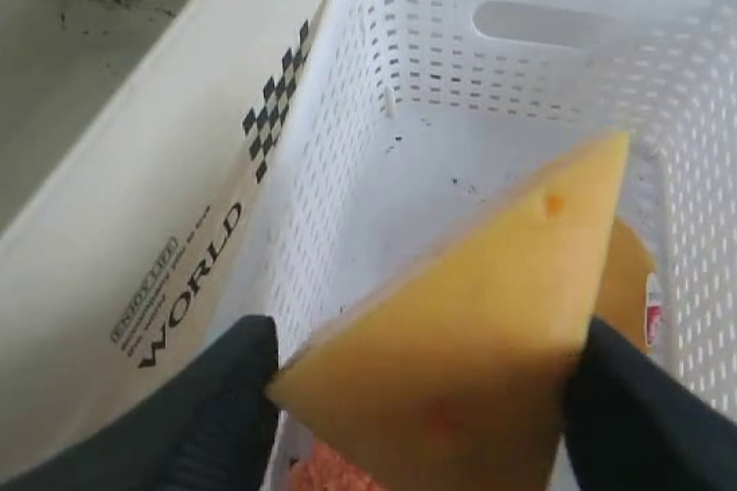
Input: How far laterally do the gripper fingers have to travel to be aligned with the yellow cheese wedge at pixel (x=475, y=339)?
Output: Roughly 0.7 cm right for the yellow cheese wedge at pixel (x=475, y=339).
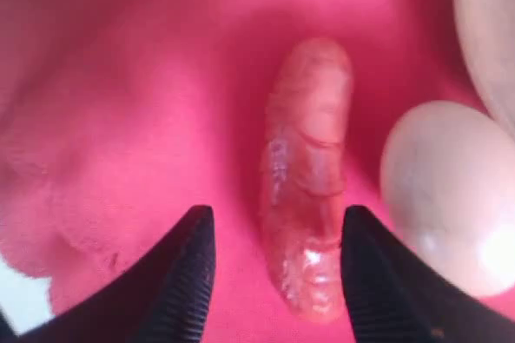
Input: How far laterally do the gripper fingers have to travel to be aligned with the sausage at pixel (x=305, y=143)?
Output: Roughly 0.8 cm right for the sausage at pixel (x=305, y=143).
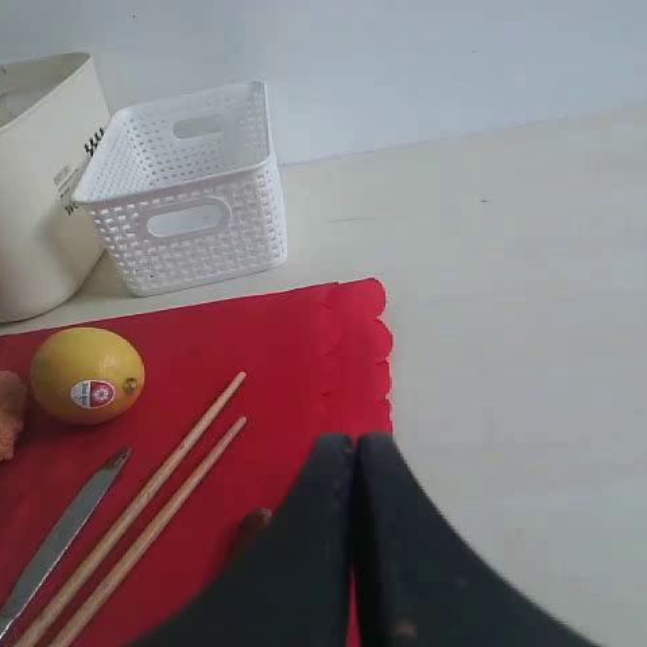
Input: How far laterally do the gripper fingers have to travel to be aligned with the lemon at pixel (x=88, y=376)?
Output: Roughly 14.6 cm left for the lemon at pixel (x=88, y=376).
